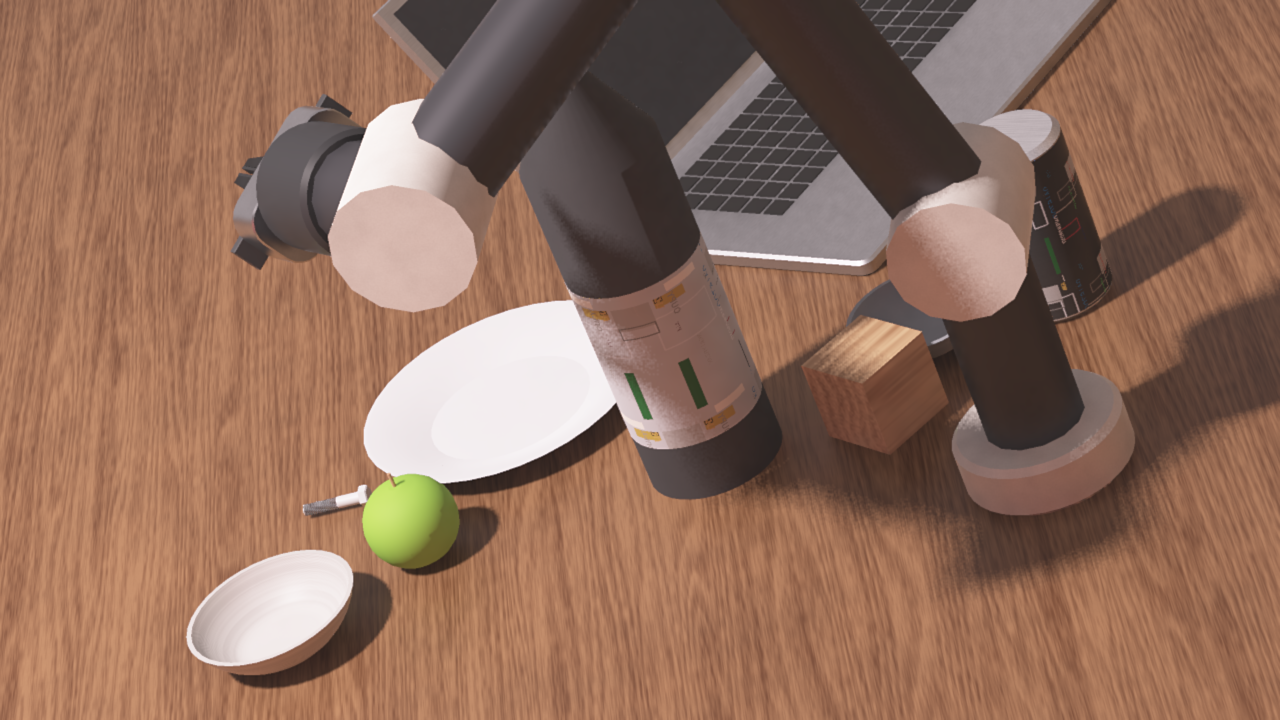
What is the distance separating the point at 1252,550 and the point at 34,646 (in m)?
0.83

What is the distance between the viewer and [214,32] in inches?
133.32

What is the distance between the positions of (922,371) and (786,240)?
0.25m

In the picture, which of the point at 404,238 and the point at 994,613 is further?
the point at 994,613

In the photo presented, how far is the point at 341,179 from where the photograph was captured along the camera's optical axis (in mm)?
2241

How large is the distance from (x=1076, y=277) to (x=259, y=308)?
672 millimetres

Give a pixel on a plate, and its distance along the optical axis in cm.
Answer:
(490, 397), 275.3 cm

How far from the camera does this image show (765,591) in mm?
2467

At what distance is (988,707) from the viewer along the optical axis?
2.30m

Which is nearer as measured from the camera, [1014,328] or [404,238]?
[404,238]

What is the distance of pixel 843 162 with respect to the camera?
9.279ft

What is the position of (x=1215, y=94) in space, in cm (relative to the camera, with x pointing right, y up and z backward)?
(38.1, 17.6, -275.5)

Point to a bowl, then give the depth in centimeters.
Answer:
(272, 613), 262.6 centimeters

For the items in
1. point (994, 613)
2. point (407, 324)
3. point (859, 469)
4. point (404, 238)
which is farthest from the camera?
point (407, 324)

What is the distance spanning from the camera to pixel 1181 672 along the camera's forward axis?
2.27 m

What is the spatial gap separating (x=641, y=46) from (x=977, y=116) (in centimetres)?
26.3

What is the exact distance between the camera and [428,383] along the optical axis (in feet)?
9.12

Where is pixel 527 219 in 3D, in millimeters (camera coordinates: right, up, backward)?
(-79, 99, -2944)

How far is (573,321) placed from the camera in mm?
2776
